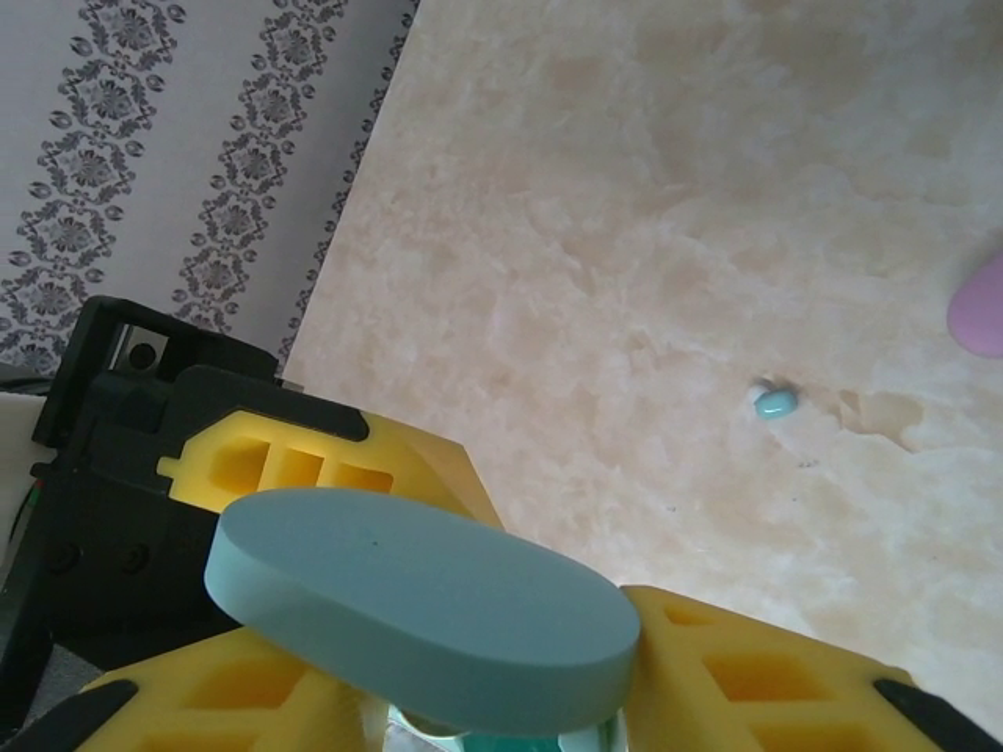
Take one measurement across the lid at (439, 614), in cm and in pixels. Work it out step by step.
Actual size ~ 5.5 cm
Edge pixels: (218, 525), (625, 690)
Size in pixels = sqrt((625 - 218)**2 + (690 - 525)**2) = 439 px
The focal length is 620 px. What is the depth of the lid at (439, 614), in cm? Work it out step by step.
Depth = focal length * actual size / size in pixels = 620 * 5.5 / 439 = 7.8 cm
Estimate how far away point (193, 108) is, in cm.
56.3
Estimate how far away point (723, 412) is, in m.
0.38
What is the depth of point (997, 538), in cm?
29.0
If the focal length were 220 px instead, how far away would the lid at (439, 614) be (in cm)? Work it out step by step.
Depth = focal length * actual size / size in pixels = 220 * 5.5 / 439 = 2.8 cm
